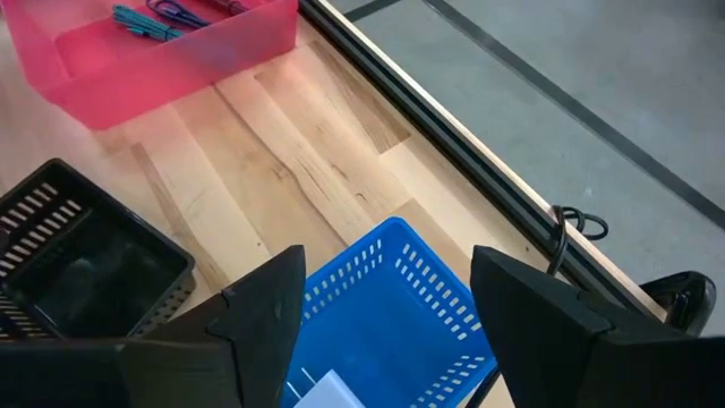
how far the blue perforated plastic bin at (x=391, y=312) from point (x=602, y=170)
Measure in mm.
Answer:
about 1421 millimetres
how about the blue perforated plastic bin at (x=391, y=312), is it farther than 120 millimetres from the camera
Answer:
yes
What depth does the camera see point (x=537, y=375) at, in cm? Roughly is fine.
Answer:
about 7 centimetres
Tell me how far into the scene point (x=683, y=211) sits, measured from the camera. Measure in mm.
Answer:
about 1308 millimetres
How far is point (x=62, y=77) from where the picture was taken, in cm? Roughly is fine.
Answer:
about 38 centimetres
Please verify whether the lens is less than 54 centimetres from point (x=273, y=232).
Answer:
yes
